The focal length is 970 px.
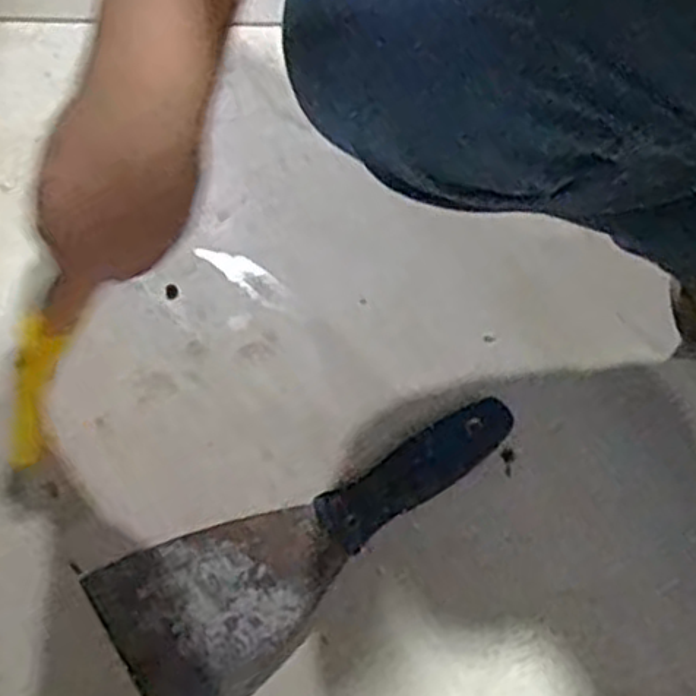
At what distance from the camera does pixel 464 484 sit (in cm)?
54.7

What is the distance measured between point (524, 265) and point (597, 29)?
0.891 feet

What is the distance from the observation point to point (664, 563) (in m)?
0.539

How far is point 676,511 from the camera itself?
56.3 cm

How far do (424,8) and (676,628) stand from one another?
33.9 cm

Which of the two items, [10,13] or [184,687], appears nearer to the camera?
[184,687]

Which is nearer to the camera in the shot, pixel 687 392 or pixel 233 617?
pixel 233 617

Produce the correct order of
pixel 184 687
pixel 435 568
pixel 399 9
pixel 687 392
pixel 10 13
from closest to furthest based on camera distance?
pixel 399 9 → pixel 184 687 → pixel 435 568 → pixel 687 392 → pixel 10 13

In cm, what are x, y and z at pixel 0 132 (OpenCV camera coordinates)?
(-25.0, -15.5, 69.2)

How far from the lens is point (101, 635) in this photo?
48.6cm

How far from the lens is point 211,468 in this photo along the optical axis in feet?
1.805

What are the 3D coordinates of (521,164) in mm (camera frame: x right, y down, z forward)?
(76, -80, 421)

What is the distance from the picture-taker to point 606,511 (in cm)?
55.7

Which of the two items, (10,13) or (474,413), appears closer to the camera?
(474,413)

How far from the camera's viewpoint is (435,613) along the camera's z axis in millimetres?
506

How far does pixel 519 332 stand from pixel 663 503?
0.442 feet

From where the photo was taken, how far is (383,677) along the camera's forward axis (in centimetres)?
48.5

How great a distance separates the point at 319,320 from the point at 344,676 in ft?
0.726

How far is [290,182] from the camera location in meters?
0.682

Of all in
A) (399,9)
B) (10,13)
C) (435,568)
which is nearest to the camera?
(399,9)

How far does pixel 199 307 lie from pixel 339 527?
174 millimetres

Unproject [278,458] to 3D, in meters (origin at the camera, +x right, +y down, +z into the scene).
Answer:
(-0.040, 0.063, 0.557)

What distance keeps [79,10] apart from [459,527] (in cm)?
53.6
